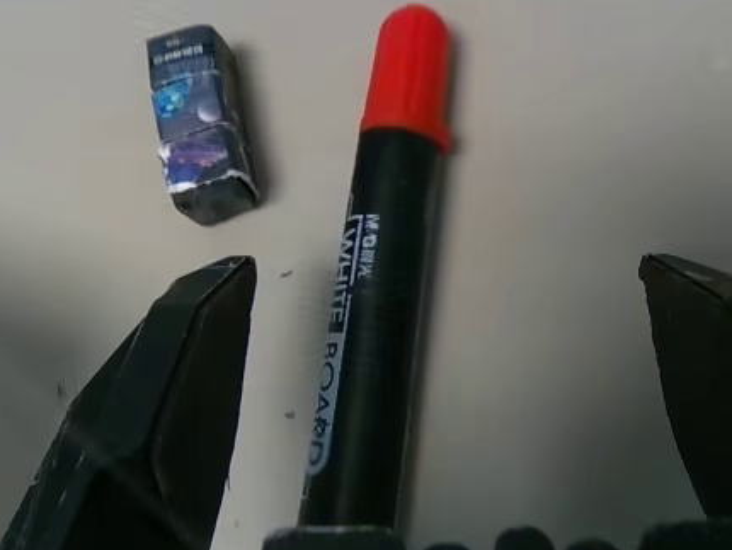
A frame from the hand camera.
[INFO] camera proximity the point at <285, 74> vs the marker located at <382, 276>: The marker located at <382, 276>.
[INFO] true distance the marker located at <382, 276> to the point at <438, 75>: 1.8 inches.
[INFO] the point at <564, 537> depth value: 5.0 inches.
[INFO] measured depth of the point at <43, 176>: 6.3 inches.
[INFO] the point at <572, 184> distance from lens: 5.5 inches.
[INFO] the point at <140, 234> range from camera: 6.0 inches.
[INFO] the point at <215, 94> z distance from camera: 5.5 inches.
